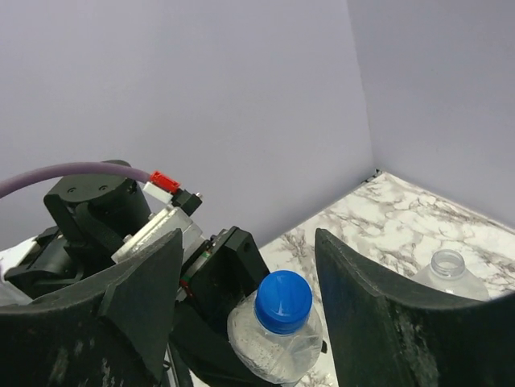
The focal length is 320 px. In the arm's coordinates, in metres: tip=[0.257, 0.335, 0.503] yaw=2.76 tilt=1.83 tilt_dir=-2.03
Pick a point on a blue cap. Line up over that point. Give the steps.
Blue cap: pixel (283, 300)
Where the gripper would land: (269, 285)
Gap right in the picture ≈ 0.007 m
Gap up in the picture ≈ -0.008 m
Picture right, in the arm's axes = (cos(yaw), sin(yaw)) = (cos(2.76), sin(2.76)) = (-0.928, 0.372)
Picture up, in the arm's axes = (-sin(yaw), cos(yaw)) = (-0.372, -0.928)
Move = gap right × picture right + gap up × picture up = 0.007 × (-0.928, 0.372) + (-0.008) × (-0.372, -0.928) = (-0.004, 0.010) m
New position = tip + move = (0.257, 0.335) + (-0.004, 0.010) = (0.253, 0.345) m
Distance to move = √((-0.004)² + 0.010²) = 0.011 m
Lined up to begin with (within 0.02 m)? 0.011 < 0.02, so yes
